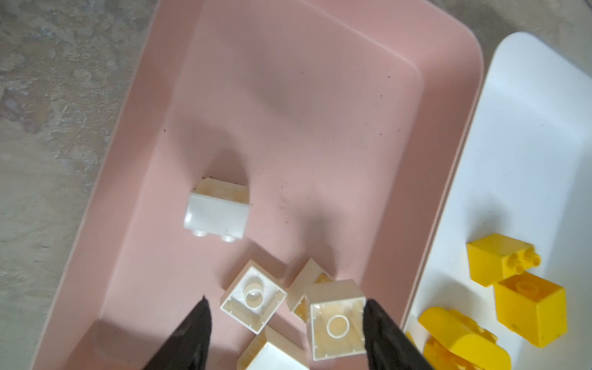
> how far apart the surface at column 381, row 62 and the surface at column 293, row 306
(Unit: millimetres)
173 mm.
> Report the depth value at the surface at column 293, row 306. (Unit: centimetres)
16.2 cm.
